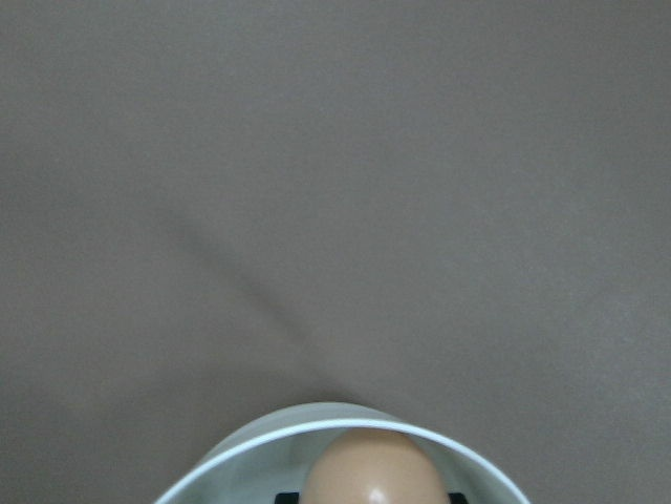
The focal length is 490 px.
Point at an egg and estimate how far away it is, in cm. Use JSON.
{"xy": [372, 474], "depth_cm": 13.2}
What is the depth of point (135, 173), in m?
0.148
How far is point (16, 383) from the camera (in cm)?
14.6
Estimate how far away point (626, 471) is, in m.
0.177
